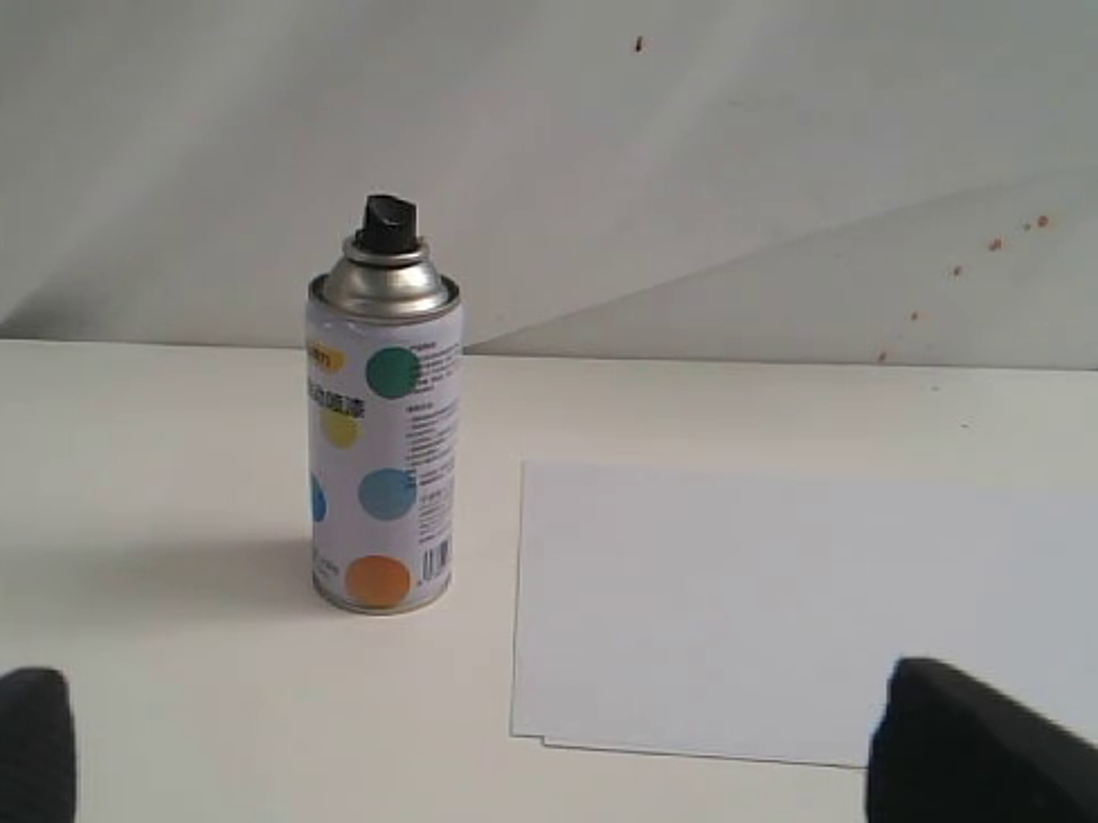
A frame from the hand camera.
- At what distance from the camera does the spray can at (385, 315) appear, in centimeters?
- Around 40.0 cm.
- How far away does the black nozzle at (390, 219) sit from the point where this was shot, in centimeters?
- Its depth is about 40.2 cm.
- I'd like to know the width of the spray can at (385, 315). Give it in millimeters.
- Maybe 58 mm.
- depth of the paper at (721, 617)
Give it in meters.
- Estimated at 0.470 m.
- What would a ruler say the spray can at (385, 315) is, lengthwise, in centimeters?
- It's about 16.8 cm long.
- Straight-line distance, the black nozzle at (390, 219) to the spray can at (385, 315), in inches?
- About 1.4 in, straight-line.
